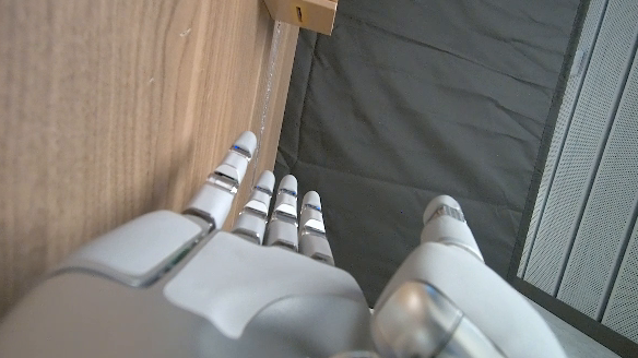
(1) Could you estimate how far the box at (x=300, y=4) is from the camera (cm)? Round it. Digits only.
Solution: 29
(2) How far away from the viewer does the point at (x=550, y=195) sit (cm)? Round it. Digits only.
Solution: 148
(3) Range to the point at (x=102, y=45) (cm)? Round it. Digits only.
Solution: 10
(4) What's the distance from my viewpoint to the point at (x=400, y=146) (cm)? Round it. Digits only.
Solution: 74
